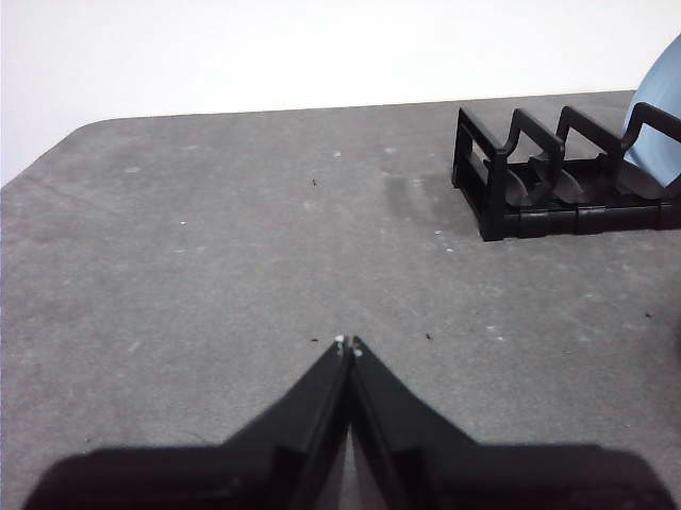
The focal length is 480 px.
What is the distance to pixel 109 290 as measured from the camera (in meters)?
0.36

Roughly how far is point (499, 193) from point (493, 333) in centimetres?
12.5

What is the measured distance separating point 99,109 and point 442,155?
0.49m

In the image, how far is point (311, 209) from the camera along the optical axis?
45.1cm

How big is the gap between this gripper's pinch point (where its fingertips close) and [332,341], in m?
0.17

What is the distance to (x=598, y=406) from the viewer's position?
0.26 meters

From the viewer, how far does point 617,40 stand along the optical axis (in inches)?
27.65

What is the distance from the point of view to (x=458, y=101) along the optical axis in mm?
718

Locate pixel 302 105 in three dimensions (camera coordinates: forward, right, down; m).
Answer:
(0.710, -0.067, -0.221)

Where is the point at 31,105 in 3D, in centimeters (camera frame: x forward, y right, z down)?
(67.7, -44.3, -21.0)

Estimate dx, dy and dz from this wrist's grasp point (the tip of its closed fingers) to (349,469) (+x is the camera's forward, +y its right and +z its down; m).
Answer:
(0.101, 0.001, 0.076)

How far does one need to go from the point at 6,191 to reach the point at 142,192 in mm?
147

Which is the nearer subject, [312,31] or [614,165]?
[614,165]

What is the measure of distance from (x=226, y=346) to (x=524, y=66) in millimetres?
623

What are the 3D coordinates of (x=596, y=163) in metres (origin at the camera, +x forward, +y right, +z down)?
(0.479, 0.245, -0.092)

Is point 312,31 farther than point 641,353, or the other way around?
point 312,31

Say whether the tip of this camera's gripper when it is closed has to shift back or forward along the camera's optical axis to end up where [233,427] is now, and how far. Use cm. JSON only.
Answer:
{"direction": "forward", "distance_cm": 12.2}

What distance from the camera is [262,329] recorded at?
0.32 metres

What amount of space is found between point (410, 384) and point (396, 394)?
0.609 feet

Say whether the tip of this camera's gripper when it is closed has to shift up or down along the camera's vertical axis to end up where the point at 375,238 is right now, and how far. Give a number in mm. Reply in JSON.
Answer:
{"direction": "up", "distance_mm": 41}

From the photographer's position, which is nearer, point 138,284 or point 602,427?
point 602,427

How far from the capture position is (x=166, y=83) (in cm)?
67.9

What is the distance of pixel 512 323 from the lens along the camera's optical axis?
1.030ft

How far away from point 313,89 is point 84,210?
1.207 feet

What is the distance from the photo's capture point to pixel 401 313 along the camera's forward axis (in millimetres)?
324

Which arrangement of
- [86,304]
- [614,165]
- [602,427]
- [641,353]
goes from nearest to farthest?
[602,427]
[641,353]
[86,304]
[614,165]

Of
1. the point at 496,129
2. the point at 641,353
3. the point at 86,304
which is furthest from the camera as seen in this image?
the point at 496,129
